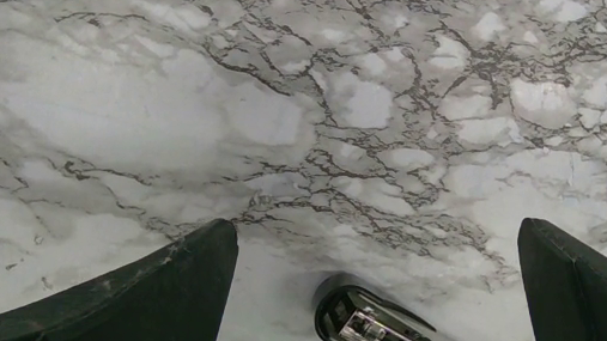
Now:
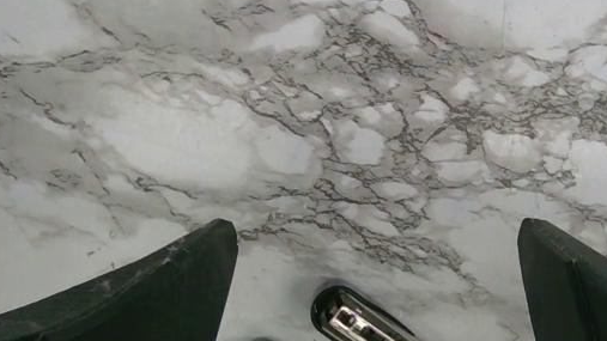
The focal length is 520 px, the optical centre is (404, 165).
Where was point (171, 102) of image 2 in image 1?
[104, 55]
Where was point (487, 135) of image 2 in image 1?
[516, 85]
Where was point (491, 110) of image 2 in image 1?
[520, 53]
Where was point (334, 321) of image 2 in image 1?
[345, 330]
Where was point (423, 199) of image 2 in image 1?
[441, 167]
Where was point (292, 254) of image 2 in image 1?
[283, 246]
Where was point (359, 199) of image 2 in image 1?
[364, 172]
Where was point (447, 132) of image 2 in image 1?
[468, 82]
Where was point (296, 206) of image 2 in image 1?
[284, 186]
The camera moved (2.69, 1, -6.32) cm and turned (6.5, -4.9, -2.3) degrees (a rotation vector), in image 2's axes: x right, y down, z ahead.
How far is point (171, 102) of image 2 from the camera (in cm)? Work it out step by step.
Same point in image 1: (104, 55)
Lens distortion: small
With the camera's turn undone = (104, 55) rotated by (-6.5, 4.9, 2.3) degrees = (168, 109)
Parallax in y = 109 - 102 = 7 px, too small to triangulate
Depth ~ 27.1 cm
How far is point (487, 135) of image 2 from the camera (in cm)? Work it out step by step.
Same point in image 1: (516, 85)
Lens distortion: small
With the camera's turn undone = (516, 85) rotated by (-6.5, 4.9, 2.3) degrees = (564, 149)
Parallax in x = 564 - 487 = 77 px
Pixels from centre = 564 - 404 = 160 px
Depth = (focal length * move right - pixels from centre * move ahead) / parallax = (520 * 2.69 - 160 * (-6.32)) / 77 = (1398.8 - (-1011.2)) / 77 = 2410 / 77 = 31.3 cm
